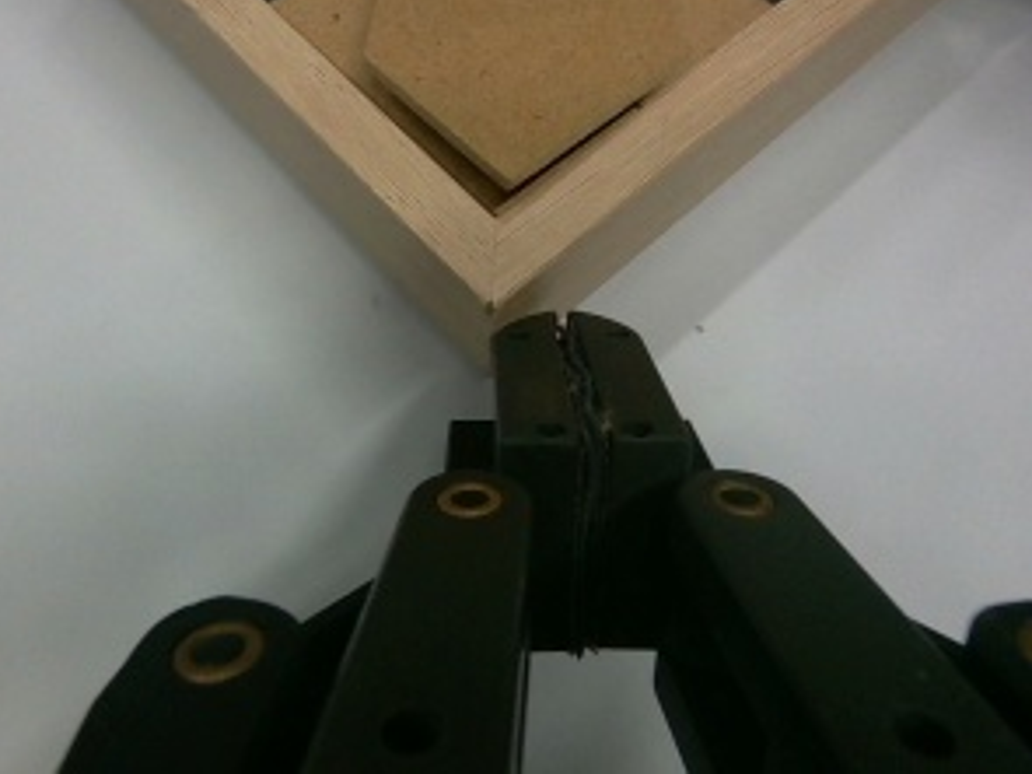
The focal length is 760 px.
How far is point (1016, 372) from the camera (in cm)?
12.1
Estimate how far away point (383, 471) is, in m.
0.114
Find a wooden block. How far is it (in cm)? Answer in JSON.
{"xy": [522, 40], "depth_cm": 12.3}
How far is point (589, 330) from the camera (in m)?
0.095
